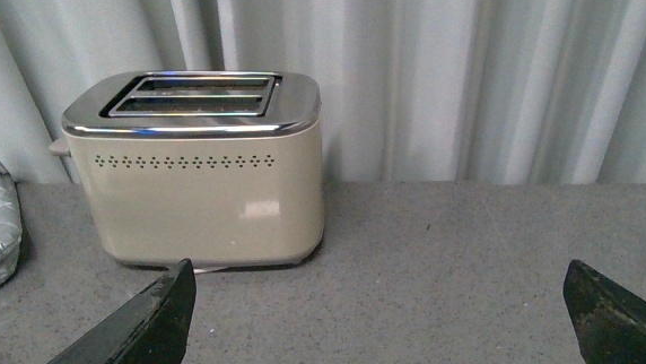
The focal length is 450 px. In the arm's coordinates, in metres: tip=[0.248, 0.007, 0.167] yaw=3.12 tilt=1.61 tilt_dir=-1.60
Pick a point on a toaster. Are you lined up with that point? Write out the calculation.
Toaster: pixel (199, 178)
Where the gripper would land if lowered straight down: below the picture
Error right in the picture ≈ -0.142 m
Error up in the picture ≈ 0.300 m
Picture right, in the arm's axes = (cos(yaw), sin(yaw)) = (cos(3.12), sin(3.12)) = (-1.000, 0.022)
Picture up, in the arm's axes = (-sin(yaw), cos(yaw)) = (-0.022, -1.000)
Move = error right · picture right + error up · picture up = -0.142 · (-1.000, 0.022) + 0.300 · (-0.022, -1.000) = (0.135, -0.303) m
Target = tip + move = (0.248, 0.007) + (0.135, -0.303) = (0.383, -0.296) m
Distance to move = √(0.135² + (-0.303)²) = 0.332 m
Lined up (within 0.02 m)? 0.332 ≥ 0.02, so no
